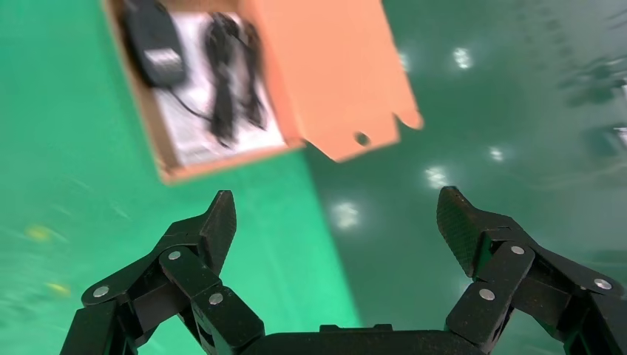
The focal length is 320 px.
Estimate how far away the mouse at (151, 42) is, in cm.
36.5
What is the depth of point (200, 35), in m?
0.438
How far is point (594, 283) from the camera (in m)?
0.087
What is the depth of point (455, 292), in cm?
60.9
